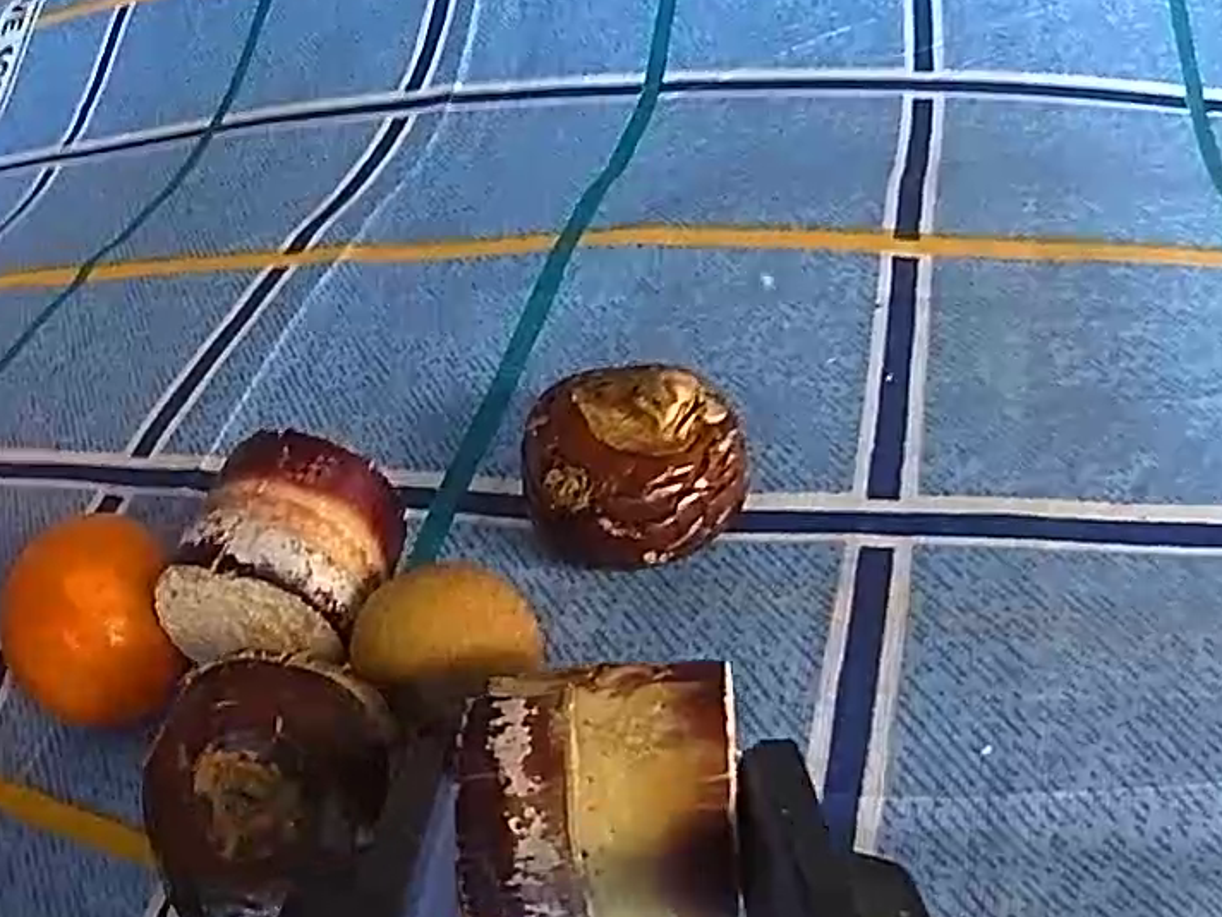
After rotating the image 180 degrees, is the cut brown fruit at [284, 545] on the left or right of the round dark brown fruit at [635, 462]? Right
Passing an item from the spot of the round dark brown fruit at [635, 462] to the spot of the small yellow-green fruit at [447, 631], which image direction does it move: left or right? Left
